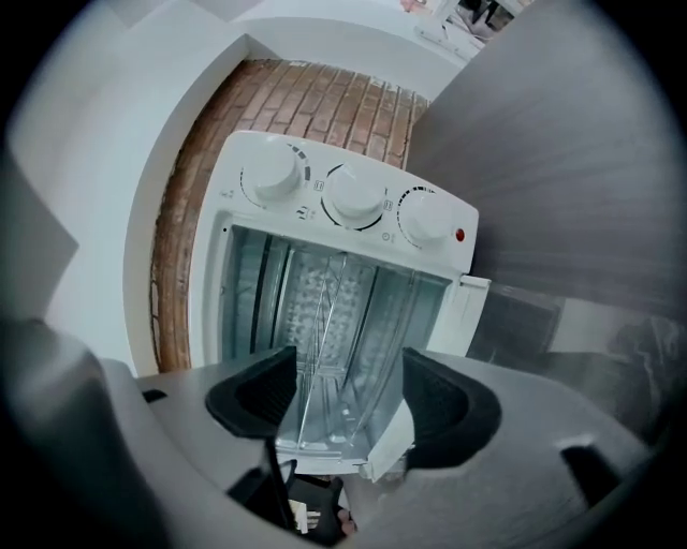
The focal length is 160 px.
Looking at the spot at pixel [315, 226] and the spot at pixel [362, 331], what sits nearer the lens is the spot at pixel [315, 226].
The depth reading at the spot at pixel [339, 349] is 39.6 centimetres.
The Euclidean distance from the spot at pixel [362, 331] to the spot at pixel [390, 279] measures 15.5 centimetres.
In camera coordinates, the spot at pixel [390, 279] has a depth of 31.4 centimetres.
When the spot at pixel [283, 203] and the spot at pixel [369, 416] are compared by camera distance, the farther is the spot at pixel [369, 416].
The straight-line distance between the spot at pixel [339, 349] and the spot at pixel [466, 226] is 38.4 centimetres.
